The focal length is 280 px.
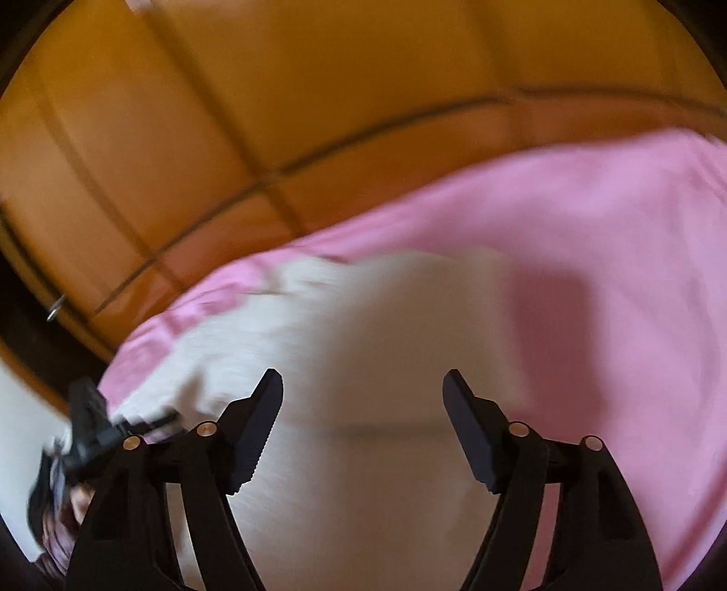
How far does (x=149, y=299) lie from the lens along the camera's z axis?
0.617 m

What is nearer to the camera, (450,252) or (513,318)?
(513,318)

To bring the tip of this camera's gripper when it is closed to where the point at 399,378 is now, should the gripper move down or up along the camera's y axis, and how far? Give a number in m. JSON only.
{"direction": "down", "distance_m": 0.028}

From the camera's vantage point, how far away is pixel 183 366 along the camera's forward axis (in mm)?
388

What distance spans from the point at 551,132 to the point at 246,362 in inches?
20.52

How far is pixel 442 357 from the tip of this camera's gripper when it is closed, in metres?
0.108

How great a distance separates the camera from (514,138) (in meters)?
0.308

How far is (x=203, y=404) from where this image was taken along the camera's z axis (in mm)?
305

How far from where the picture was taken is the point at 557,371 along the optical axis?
17.8 centimetres

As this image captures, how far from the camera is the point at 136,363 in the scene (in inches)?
21.11

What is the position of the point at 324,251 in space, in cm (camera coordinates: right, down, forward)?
(-6.1, -7.4, 43.3)

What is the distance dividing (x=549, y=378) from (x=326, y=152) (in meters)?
0.373

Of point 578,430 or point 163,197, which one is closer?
point 578,430

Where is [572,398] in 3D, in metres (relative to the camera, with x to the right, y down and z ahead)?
(0.156, 0.074, 0.158)

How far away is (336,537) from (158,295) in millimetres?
714

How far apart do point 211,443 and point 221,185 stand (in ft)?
1.440

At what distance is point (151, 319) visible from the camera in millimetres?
651

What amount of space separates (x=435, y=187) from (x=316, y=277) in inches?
8.45

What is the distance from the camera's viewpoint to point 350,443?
20.9cm

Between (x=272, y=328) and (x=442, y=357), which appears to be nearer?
(x=442, y=357)

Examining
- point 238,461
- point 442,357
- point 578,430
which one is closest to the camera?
point 238,461

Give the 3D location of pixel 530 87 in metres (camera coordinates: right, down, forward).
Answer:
(0.225, -0.285, 0.246)

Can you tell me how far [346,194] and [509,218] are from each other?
0.233m

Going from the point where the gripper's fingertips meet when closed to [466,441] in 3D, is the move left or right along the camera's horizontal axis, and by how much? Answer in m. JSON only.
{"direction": "right", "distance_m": 0.034}

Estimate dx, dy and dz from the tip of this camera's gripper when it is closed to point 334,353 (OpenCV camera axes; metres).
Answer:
(-0.029, 0.015, 0.136)

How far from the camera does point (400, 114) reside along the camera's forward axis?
30.8 centimetres

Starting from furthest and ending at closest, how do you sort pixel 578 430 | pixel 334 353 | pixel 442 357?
pixel 334 353
pixel 442 357
pixel 578 430
